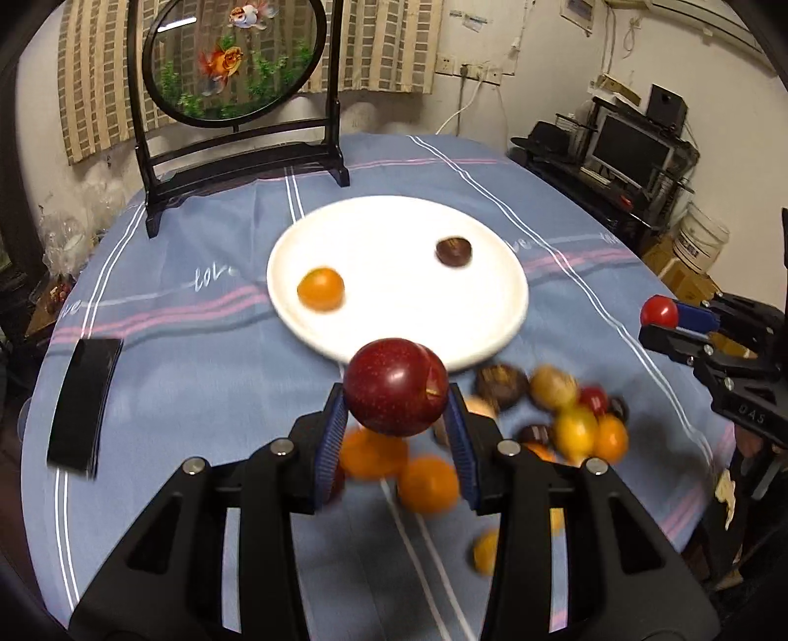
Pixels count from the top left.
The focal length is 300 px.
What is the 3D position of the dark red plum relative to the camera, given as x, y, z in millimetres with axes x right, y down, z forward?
(1, 24, 97)
